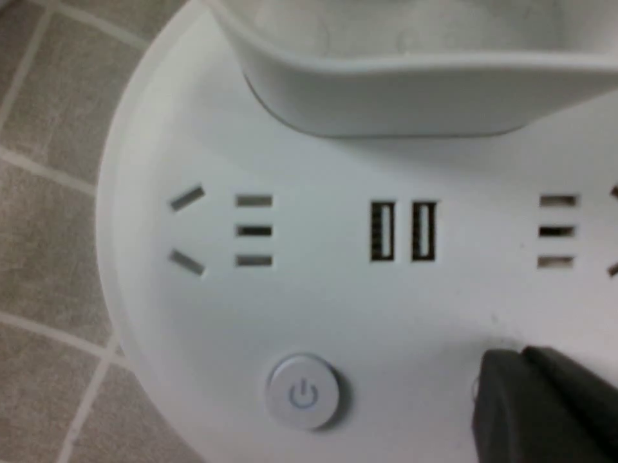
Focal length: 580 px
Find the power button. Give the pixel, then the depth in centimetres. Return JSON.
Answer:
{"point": [302, 391], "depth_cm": 12.1}
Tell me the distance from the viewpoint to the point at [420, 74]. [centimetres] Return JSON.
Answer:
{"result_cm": 6.9}
